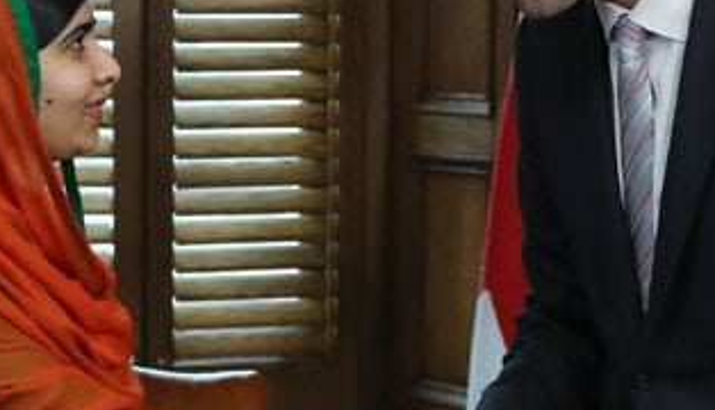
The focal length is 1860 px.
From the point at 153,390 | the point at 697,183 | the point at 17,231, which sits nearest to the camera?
the point at 697,183

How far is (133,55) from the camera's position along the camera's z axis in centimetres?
346

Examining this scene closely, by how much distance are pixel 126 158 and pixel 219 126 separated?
0.61 feet

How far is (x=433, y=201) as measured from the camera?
3524 mm

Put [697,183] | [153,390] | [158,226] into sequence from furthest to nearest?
[158,226] > [153,390] > [697,183]

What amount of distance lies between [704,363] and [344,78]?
201cm

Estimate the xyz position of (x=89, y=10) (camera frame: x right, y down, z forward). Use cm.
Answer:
(-28, -21, 198)

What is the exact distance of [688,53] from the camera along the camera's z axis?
1595 mm

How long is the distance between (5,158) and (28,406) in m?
0.25

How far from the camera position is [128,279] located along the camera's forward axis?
3.50 metres

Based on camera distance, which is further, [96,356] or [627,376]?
[96,356]

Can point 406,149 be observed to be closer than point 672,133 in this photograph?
No

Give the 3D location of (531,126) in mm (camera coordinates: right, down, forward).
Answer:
(169, -76, 1795)

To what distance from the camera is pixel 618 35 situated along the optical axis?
5.57 feet

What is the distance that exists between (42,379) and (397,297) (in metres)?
1.84

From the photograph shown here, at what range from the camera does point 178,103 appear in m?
3.51

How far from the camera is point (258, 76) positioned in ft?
11.6

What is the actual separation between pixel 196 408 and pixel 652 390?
769 mm

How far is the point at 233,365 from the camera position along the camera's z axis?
3586 millimetres

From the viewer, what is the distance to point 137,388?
2.03m

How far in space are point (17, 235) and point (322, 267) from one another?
178 cm

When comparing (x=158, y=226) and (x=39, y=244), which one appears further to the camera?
(x=158, y=226)

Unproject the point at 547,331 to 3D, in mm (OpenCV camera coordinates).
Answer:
(193, 128, 1890)
